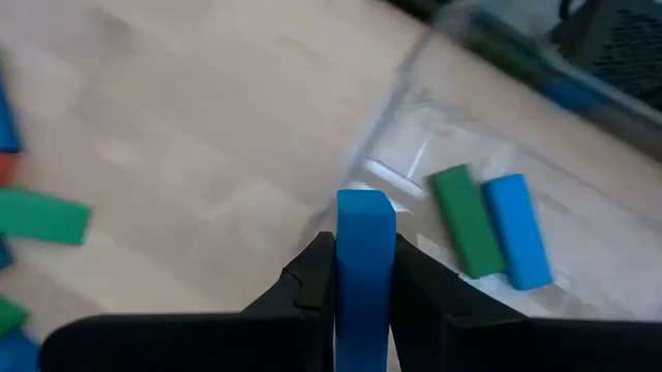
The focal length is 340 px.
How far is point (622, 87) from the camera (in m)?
0.23
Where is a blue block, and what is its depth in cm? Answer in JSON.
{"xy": [507, 190], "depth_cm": 21.9}
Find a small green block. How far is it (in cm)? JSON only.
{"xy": [12, 313], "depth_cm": 23.0}
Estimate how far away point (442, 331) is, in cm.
6.0
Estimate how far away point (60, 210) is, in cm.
23.3
